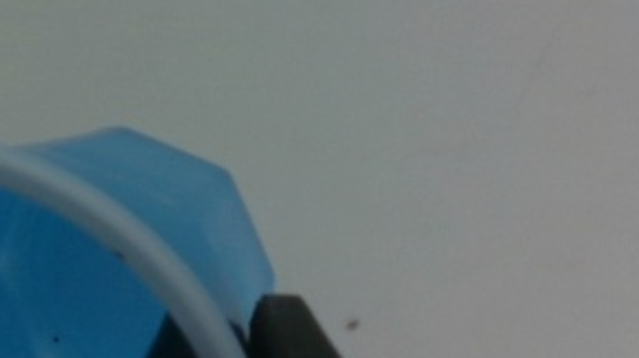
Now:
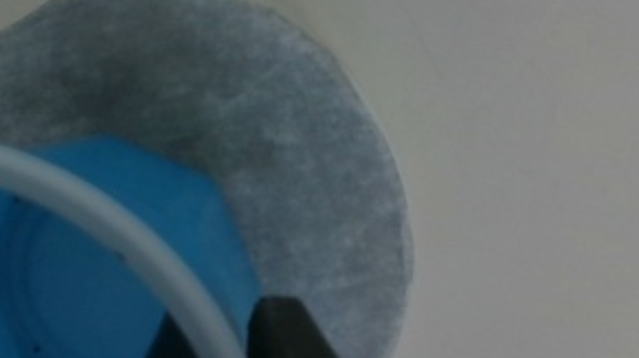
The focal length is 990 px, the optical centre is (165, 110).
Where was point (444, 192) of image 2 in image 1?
out of view
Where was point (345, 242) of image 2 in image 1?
out of view
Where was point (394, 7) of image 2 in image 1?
hidden
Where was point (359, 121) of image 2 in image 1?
out of view
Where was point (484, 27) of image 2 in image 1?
hidden
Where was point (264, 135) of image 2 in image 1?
out of view
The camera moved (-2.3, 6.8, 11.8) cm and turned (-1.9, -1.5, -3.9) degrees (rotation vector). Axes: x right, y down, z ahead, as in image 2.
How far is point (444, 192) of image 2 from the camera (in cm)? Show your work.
In image 1: out of view, so can't triangulate
Depth ≈ 15.8 cm
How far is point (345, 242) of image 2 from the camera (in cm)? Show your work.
In image 1: out of view, so can't triangulate
Depth ≈ 15.7 cm
